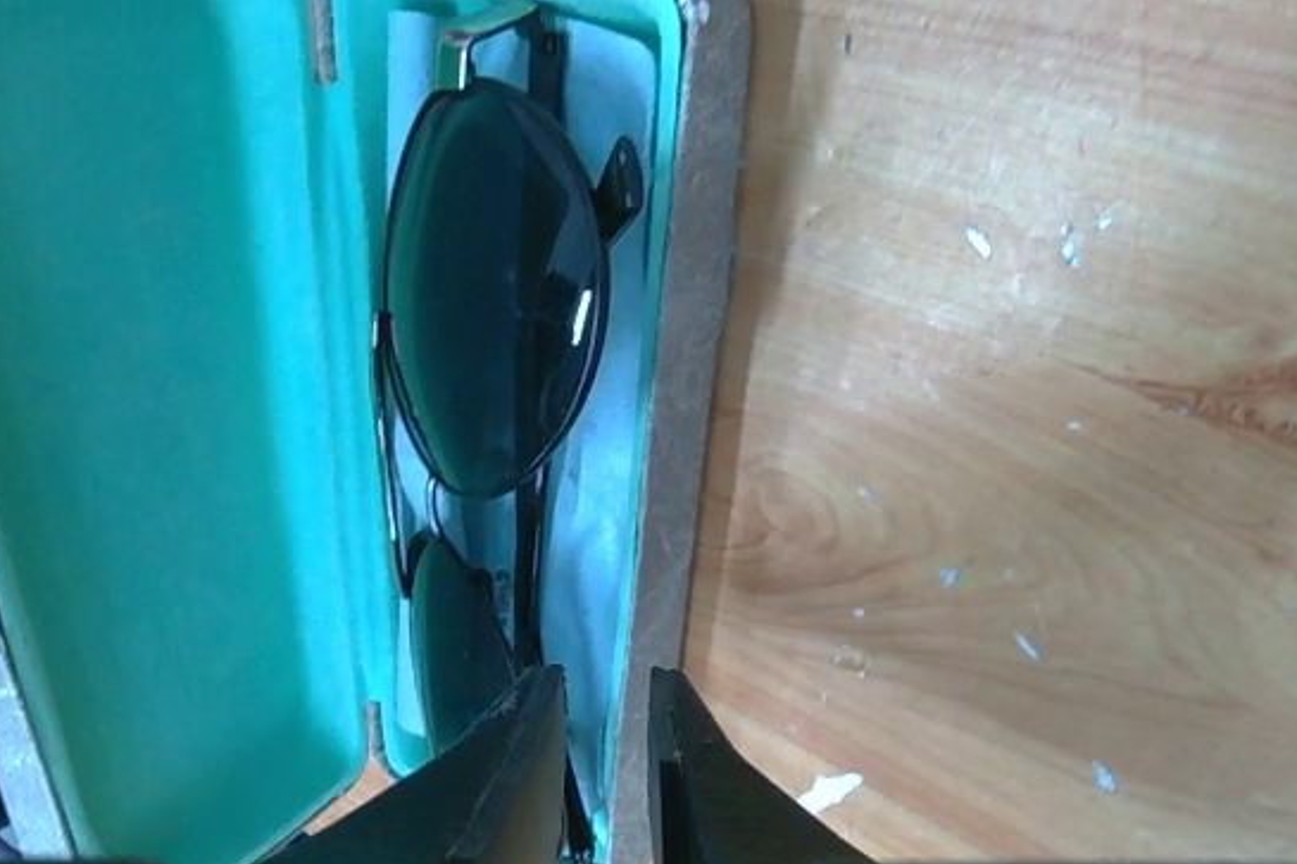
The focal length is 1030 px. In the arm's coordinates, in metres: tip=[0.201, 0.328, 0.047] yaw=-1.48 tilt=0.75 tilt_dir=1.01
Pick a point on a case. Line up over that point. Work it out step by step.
Case: at (89, 170)
Where the gripper would land: (719, 617)
Offset right in the picture ≈ -0.072 m
Offset up in the picture ≈ 0.070 m
Picture right, in the arm's axes = (cos(yaw), sin(yaw)) = (cos(-1.48), sin(-1.48)) = (0.091, -0.996)
Picture up, in the arm's axes = (-sin(yaw), cos(yaw)) = (0.996, 0.091)
Move = offset right × picture right + offset up × picture up = -0.072 × (0.091, -0.996) + 0.070 × (0.996, 0.091) = (0.063, 0.078) m
Target = tip + move = (0.201, 0.328) + (0.063, 0.078) = (0.264, 0.406) m
Length of the move = √(0.063² + 0.078²) = 0.100 m
Lined up before the move (within 0.02 m)? 0.100 ≥ 0.02, so no
